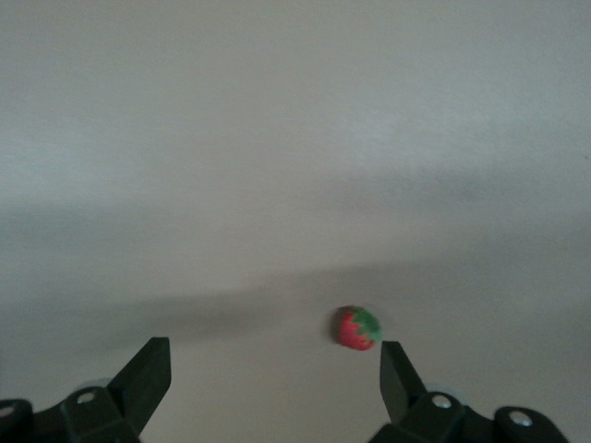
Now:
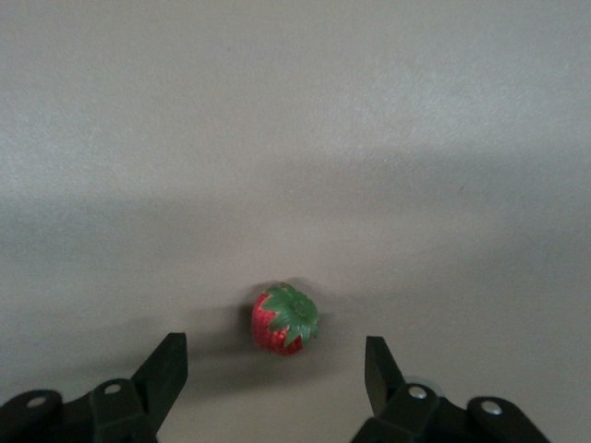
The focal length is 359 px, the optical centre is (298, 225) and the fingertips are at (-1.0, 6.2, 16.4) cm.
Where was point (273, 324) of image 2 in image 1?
[358, 332]
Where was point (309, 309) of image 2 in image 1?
[377, 323]
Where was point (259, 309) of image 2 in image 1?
[348, 323]
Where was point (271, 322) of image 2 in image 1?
[356, 331]
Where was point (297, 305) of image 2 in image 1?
[371, 320]
